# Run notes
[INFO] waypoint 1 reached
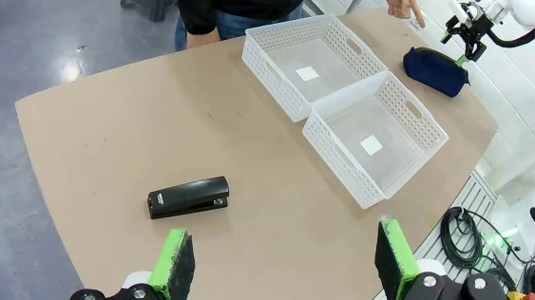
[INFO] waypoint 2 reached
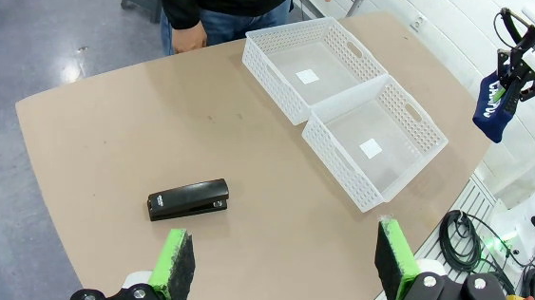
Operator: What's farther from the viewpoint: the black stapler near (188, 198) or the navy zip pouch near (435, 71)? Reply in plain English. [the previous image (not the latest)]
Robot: the navy zip pouch
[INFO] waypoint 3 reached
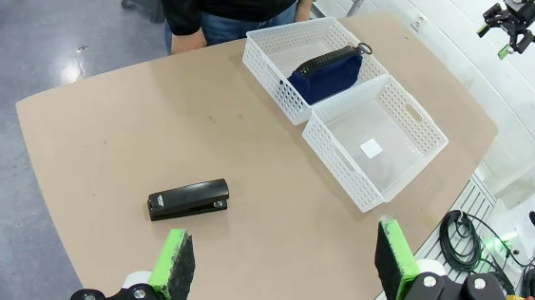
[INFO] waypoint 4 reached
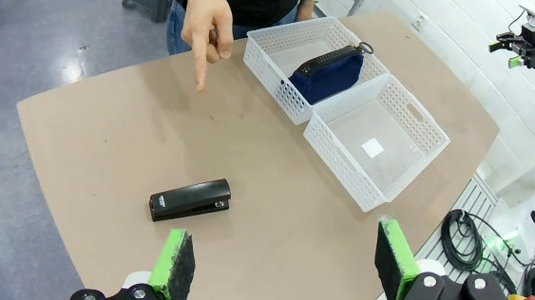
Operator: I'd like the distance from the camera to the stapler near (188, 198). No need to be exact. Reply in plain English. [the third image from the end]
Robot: Close to 47 cm.
